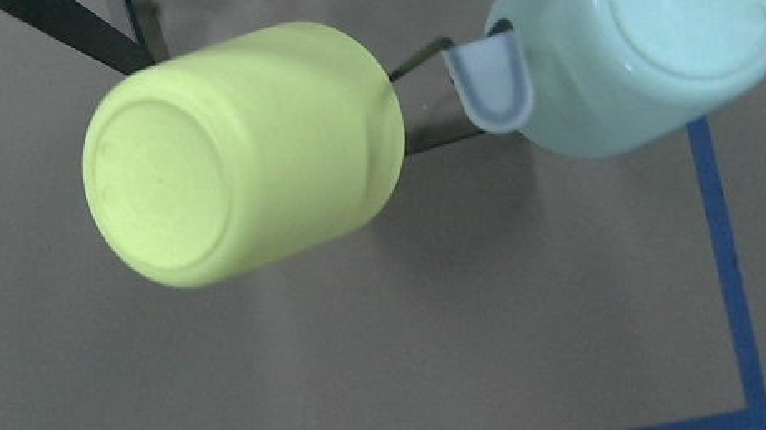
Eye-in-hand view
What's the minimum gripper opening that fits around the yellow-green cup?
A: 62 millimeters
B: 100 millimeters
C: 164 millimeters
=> A
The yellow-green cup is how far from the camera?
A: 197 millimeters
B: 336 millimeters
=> A
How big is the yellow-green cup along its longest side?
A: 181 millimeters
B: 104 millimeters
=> B
